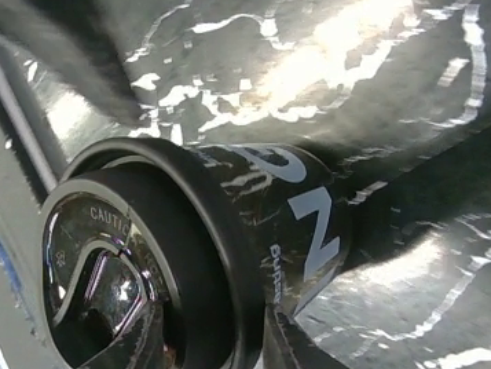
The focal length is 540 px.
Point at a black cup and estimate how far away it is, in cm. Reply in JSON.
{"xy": [215, 232], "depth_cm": 13.5}
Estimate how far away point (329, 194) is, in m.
0.193
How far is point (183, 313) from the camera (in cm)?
13.5
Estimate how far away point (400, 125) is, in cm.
20.5
